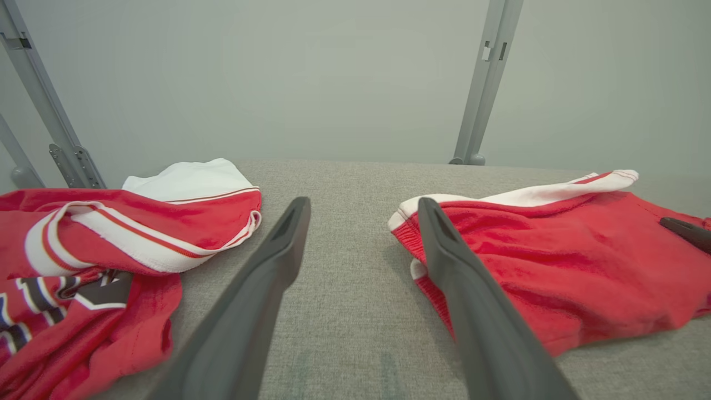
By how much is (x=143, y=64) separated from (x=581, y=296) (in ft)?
2.62

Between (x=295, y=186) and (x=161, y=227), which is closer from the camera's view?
(x=161, y=227)

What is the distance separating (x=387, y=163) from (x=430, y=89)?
30.4 cm

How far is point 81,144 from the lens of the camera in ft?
2.22

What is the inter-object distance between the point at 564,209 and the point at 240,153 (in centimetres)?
66.3

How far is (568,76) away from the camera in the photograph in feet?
1.91

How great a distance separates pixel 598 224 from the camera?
0.701 feet

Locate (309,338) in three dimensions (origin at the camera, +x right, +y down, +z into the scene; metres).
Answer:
(-0.028, 0.089, 0.163)

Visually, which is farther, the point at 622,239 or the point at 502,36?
the point at 502,36

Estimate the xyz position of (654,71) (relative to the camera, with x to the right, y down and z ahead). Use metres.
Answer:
(0.657, -0.263, 0.567)

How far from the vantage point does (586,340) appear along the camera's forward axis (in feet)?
0.49

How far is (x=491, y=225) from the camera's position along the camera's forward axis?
19.8cm

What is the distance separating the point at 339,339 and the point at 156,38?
2.259ft

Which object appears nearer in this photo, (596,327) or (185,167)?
(596,327)

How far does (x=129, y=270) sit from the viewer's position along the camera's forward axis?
163mm

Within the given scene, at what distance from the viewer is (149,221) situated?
19.6 centimetres

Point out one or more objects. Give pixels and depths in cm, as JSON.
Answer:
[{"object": "jersey", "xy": [111, 238], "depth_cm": 16.8}, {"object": "shorts", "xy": [556, 260], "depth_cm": 16.3}]

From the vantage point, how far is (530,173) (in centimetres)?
36.2
